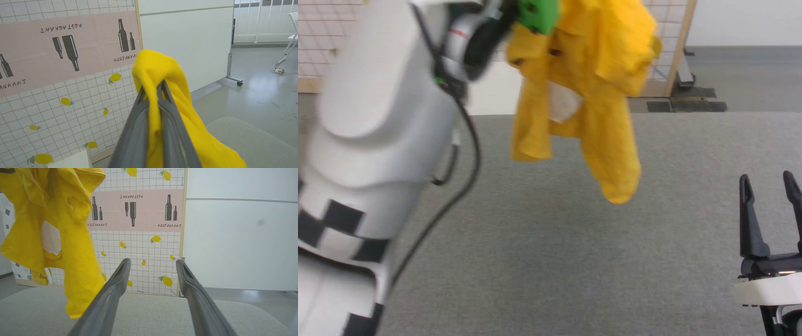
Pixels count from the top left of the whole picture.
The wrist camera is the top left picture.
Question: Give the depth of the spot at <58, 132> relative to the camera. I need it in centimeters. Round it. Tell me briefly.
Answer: Close to 80 centimetres.

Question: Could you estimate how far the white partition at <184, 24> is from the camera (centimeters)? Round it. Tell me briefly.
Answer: Maybe 121 centimetres.

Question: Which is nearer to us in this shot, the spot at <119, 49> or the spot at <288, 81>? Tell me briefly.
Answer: The spot at <119, 49> is nearer.

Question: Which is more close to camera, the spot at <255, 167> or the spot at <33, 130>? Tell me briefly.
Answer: The spot at <255, 167>, it seems.

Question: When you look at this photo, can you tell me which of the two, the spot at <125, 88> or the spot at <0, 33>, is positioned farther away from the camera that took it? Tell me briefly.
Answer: I think the spot at <125, 88>.

